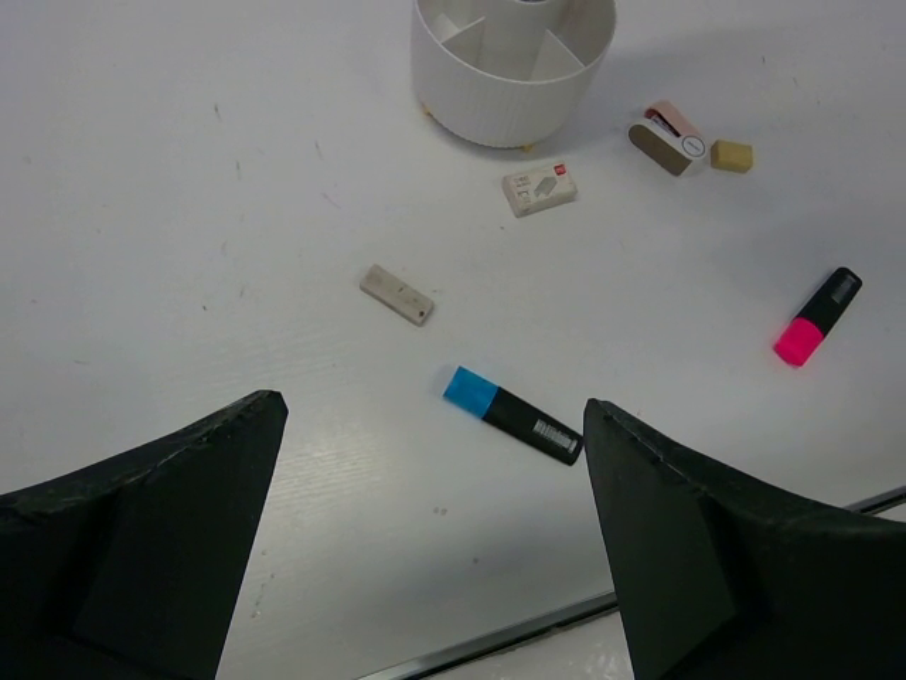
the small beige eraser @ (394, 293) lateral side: left
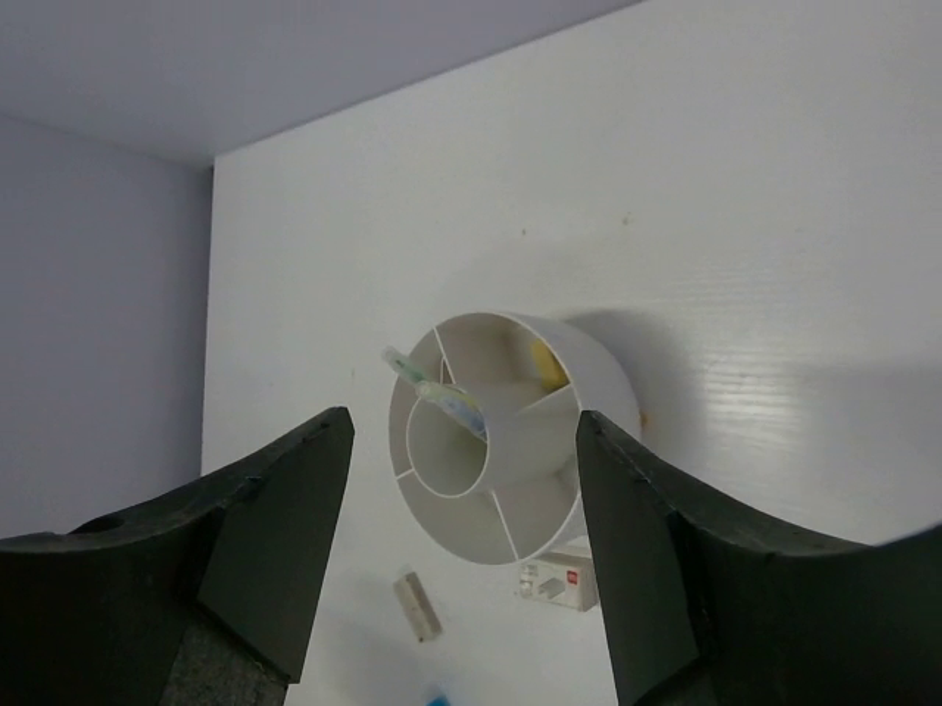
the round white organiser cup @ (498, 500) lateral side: right
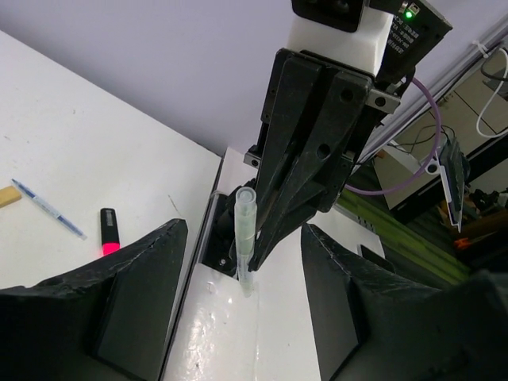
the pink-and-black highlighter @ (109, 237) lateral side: left
